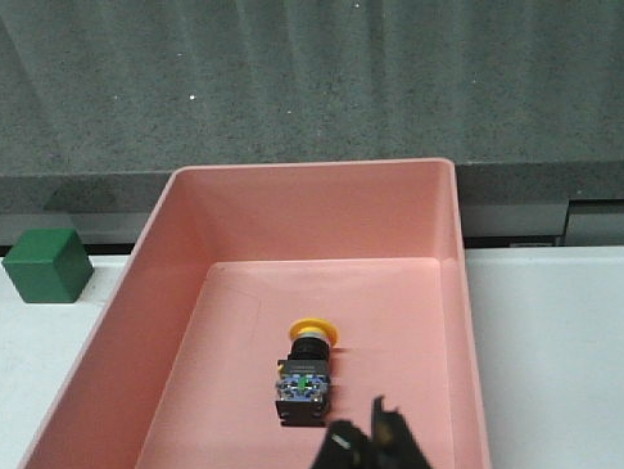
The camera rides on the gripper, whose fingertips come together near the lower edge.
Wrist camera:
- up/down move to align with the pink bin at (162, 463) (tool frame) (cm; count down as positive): 19
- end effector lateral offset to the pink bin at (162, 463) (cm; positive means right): -14
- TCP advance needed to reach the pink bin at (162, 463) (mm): 269
